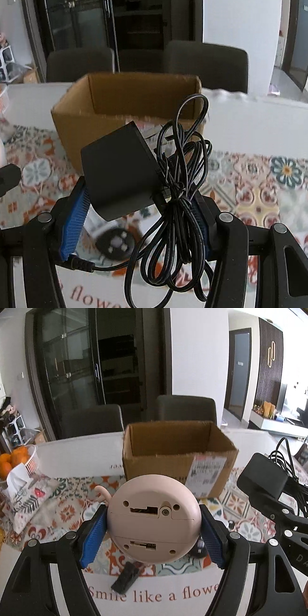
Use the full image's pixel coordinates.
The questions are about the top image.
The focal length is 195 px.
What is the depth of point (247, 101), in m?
0.56
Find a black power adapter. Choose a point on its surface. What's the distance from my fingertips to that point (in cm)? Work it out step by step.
Where the fingertips would meet: at (136, 183), depth: about 12.9 cm
Black power adapter: at (121, 169), depth: about 10.6 cm
Forward = object depth - fingertip depth = 10.6 - 12.9 = -2.3 cm
Right of the fingertips: about -0.9 cm
Down from the fingertips: about -1.4 cm
Distance = sqrt(forward^2 + right^2 + down^2) = sqrt((-2.3)^2 + (-0.9)^2 + (-1.4)^2) = 2.8 cm
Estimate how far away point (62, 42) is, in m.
1.68
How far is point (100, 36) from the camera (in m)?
1.57
